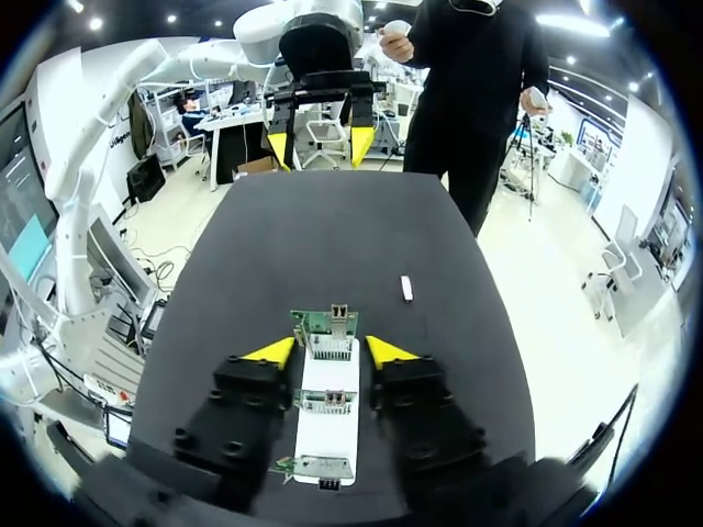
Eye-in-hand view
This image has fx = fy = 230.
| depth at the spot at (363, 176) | 2.2 feet. |
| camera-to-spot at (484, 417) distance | 0.7 feet. |
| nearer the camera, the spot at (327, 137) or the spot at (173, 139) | The spot at (327, 137). |
